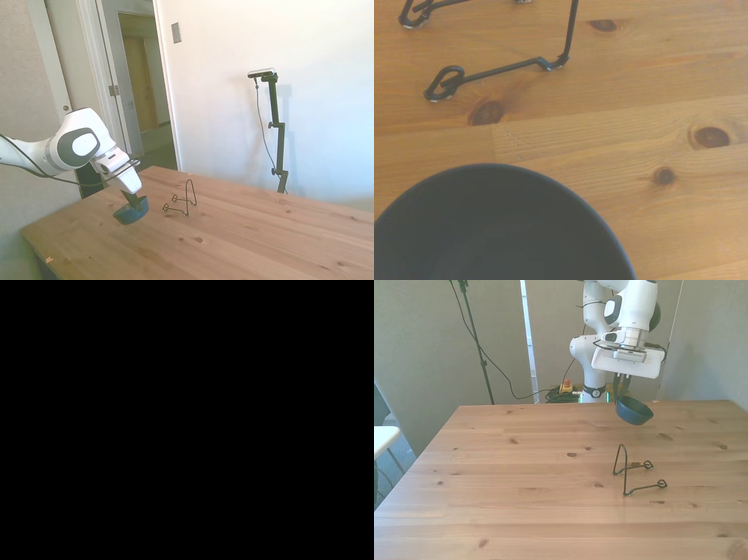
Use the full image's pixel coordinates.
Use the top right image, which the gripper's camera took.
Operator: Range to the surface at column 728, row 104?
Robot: 33.1 cm
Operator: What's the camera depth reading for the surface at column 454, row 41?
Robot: 31.3 cm
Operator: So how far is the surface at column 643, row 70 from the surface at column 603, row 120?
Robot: 6.5 cm
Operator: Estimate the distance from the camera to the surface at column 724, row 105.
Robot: 33.0 cm
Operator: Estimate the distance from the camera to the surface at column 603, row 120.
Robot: 30.8 cm
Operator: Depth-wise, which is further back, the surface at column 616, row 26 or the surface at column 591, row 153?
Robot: the surface at column 616, row 26
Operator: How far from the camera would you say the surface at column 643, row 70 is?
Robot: 33.1 cm
